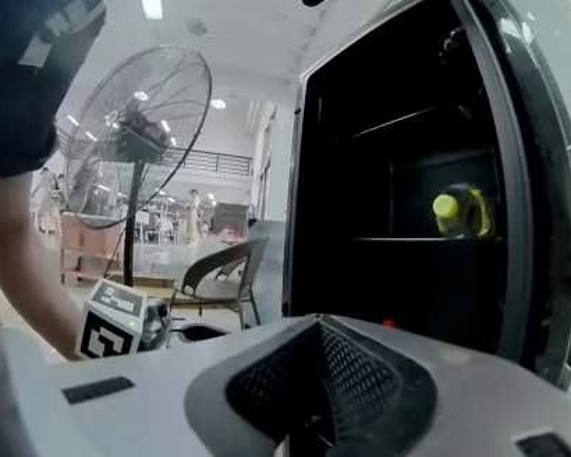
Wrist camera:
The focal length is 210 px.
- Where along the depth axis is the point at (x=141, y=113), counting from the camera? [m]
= 0.749
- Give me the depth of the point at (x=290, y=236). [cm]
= 39.1
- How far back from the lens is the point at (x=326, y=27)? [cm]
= 175.0
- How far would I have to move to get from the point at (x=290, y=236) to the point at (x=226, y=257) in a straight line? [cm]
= 68.8
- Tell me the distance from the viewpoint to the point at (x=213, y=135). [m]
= 7.995
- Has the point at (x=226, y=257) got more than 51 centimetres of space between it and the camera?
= yes
